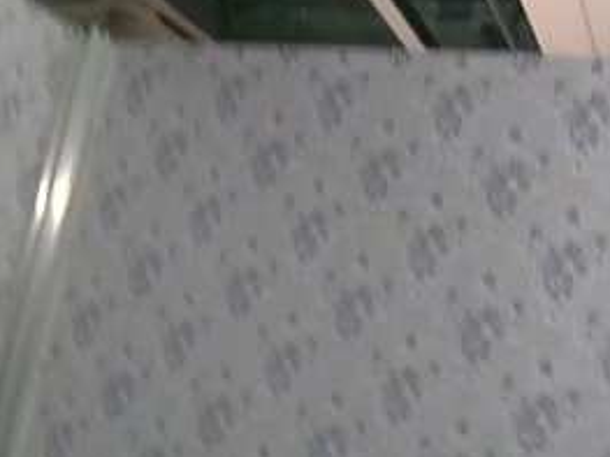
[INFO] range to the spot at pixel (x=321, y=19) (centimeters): 386
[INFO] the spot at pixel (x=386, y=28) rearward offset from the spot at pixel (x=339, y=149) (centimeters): 285
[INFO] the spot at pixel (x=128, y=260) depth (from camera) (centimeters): 95
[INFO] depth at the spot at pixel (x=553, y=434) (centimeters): 77
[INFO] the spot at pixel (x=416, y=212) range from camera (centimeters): 84
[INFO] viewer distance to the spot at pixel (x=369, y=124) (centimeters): 88
